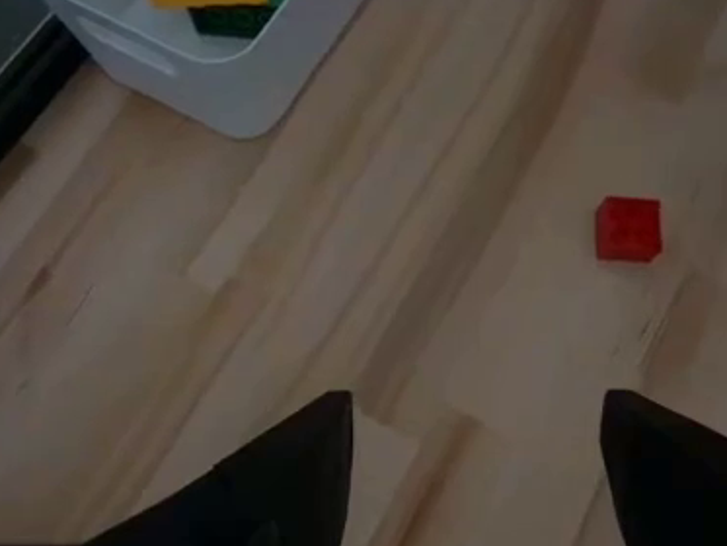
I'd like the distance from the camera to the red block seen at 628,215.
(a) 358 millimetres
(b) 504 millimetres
a
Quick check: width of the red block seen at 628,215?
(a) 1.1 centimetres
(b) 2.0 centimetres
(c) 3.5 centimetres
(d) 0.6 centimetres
c
